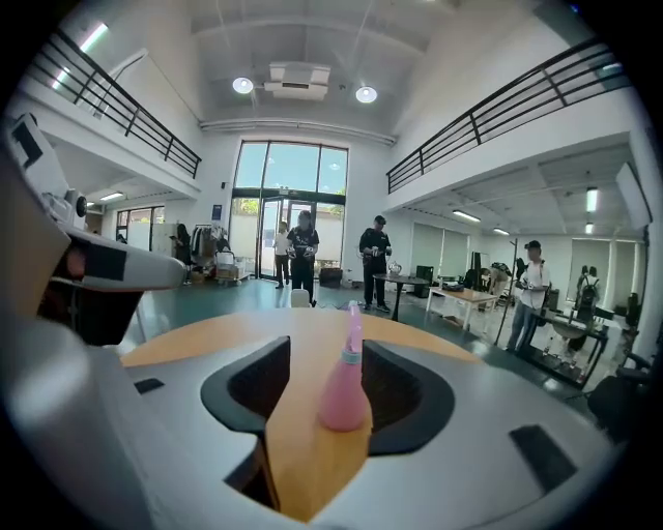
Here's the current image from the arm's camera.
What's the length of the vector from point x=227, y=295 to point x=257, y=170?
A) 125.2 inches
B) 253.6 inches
A
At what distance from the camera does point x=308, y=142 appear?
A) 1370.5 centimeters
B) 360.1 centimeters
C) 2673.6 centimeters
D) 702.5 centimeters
B
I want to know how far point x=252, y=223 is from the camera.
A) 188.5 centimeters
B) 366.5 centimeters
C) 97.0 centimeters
B
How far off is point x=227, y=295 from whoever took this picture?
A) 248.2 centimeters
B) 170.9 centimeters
A
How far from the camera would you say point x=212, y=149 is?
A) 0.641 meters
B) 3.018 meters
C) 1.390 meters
B
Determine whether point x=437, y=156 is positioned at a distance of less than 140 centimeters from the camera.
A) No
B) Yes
A
